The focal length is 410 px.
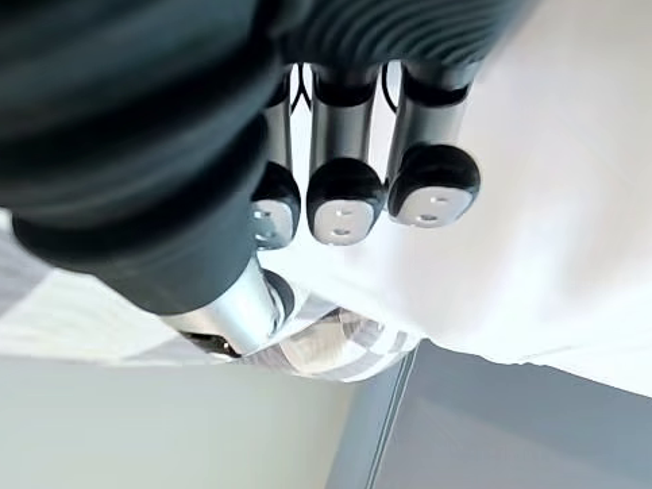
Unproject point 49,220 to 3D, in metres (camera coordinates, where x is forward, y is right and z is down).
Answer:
(0.060, -0.044, -0.004)

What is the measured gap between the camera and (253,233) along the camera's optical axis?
9.0 cm

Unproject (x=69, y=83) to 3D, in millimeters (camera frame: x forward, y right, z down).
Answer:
(47, -30, -19)

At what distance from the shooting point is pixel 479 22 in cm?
8.4

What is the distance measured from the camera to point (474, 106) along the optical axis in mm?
238

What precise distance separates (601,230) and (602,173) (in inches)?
1.39

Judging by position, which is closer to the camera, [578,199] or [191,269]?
[191,269]

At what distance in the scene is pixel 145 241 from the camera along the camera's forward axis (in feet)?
0.210

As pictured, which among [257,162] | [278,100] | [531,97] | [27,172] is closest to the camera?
[27,172]

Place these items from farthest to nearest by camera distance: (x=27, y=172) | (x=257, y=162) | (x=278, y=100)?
(x=278, y=100), (x=257, y=162), (x=27, y=172)

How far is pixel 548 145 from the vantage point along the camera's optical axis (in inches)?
9.49

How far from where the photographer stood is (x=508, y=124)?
0.241 m

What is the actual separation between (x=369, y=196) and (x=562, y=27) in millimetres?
160

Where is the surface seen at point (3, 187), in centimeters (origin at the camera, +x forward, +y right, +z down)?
(5.4, -4.6, -0.8)

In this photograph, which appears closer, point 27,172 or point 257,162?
point 27,172

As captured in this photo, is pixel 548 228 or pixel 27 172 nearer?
pixel 27 172

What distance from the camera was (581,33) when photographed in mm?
211

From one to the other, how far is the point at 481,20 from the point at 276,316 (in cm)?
10.8

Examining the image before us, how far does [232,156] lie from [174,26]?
0.022 meters

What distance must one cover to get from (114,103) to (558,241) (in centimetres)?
27.5

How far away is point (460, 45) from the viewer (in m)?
0.089

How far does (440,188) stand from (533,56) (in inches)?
5.89

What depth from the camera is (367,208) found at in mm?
122
